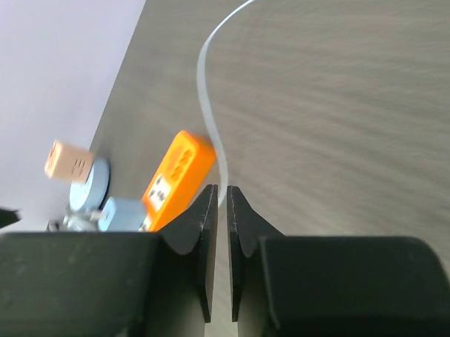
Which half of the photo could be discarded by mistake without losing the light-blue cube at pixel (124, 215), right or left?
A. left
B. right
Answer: B. right
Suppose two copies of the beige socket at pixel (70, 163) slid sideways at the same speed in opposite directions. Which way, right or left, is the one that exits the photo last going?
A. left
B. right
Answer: B. right
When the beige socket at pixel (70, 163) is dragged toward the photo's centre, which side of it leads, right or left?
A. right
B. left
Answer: A. right
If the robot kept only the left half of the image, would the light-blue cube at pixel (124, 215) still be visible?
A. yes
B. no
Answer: A. yes
